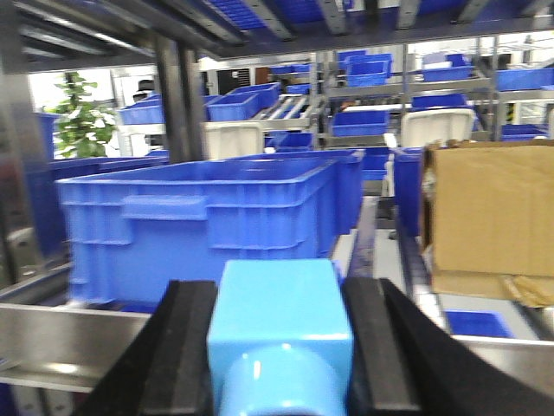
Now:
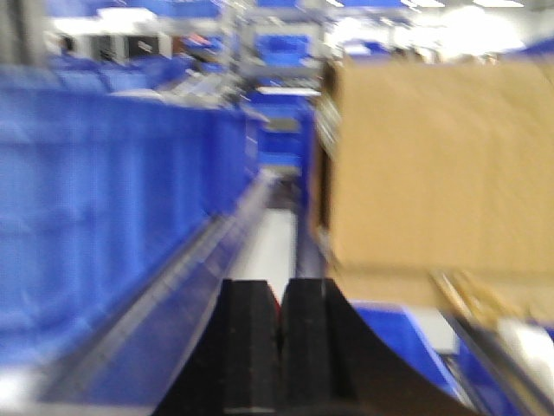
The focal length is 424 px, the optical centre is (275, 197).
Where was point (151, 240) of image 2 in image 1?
hidden
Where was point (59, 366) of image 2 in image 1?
hidden
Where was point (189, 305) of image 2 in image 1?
hidden
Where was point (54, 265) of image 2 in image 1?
hidden
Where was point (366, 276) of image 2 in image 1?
[457, 278]
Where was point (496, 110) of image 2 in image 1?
[535, 178]
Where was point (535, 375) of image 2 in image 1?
out of view
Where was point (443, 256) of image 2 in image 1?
[506, 266]
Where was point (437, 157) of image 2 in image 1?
[499, 206]
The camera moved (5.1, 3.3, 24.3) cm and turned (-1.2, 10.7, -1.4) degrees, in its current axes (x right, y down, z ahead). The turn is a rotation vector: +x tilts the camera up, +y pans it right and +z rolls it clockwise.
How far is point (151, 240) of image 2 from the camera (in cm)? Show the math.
Same point in image 1: hidden, so can't triangulate
Estimated depth ≈ 39.9 cm
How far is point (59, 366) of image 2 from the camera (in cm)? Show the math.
Same point in image 1: hidden, so can't triangulate
Estimated depth ≈ 23.2 cm
